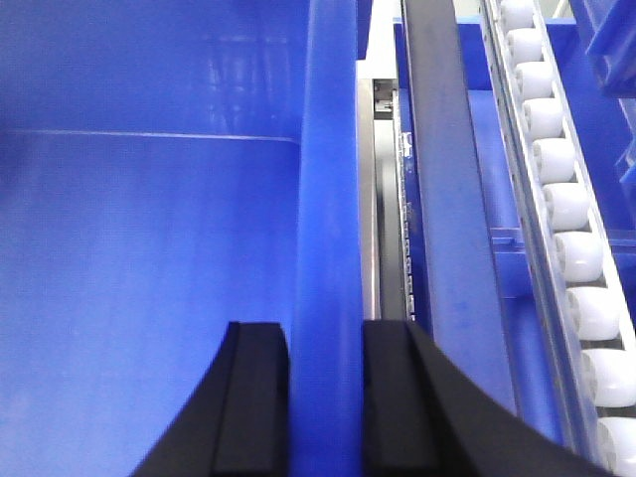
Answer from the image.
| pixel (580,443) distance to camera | 27.3 centimeters |
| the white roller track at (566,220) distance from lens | 30.6 centimeters |
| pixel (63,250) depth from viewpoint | 28.7 centimeters |
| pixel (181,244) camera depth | 27.8 centimeters |
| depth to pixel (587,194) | 31.4 centimeters |
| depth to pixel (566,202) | 30.9 centimeters |
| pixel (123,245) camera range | 28.0 centimeters |
